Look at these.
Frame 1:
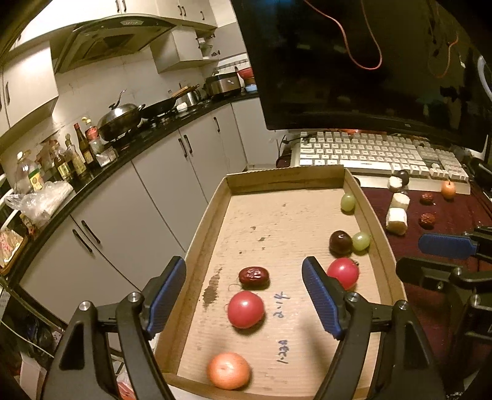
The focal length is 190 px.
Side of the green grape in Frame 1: right.
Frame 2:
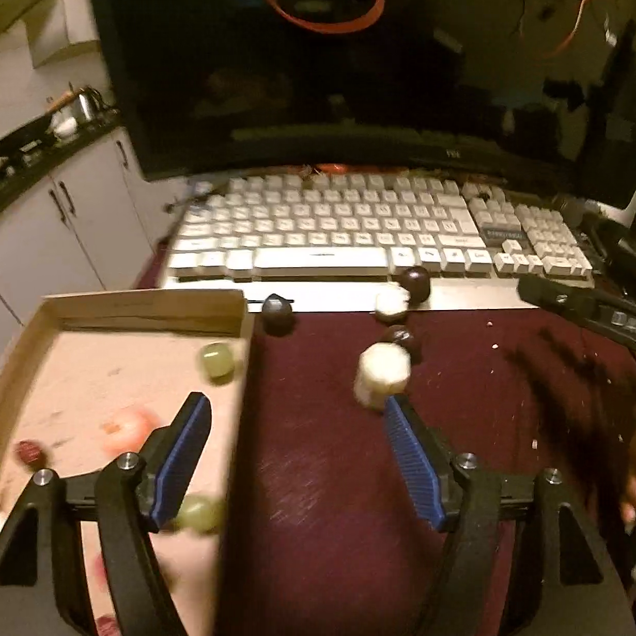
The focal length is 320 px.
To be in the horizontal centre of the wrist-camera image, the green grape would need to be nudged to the right.
